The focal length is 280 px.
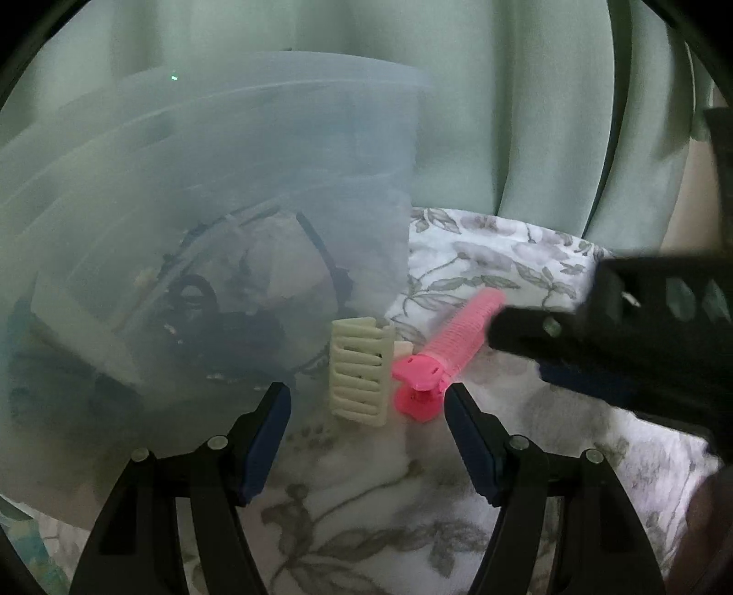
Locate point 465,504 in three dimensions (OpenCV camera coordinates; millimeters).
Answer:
(45, 86, 99)

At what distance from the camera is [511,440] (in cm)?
7.0

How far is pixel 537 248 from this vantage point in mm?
243

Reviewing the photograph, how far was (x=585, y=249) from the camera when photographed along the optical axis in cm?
23.6

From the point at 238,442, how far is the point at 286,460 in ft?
0.20

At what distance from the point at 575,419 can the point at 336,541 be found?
14.0 cm

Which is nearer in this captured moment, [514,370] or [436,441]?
[436,441]

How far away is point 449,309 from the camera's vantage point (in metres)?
0.19

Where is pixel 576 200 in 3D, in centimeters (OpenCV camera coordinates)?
(22.2, -11.8, 21.5)

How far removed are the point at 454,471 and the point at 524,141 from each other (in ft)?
0.90

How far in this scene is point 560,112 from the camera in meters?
0.16

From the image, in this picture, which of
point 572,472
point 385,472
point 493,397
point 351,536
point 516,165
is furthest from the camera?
point 516,165

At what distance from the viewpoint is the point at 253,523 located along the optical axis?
0.317 feet

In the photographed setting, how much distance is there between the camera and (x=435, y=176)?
0.28m

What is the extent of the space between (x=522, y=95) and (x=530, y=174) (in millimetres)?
83

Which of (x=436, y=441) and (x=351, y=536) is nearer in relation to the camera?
(x=351, y=536)

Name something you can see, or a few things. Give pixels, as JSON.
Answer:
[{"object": "pink hair-roller clip", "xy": [451, 348]}, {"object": "translucent plastic storage bin", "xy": [206, 206]}]

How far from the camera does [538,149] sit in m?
0.20
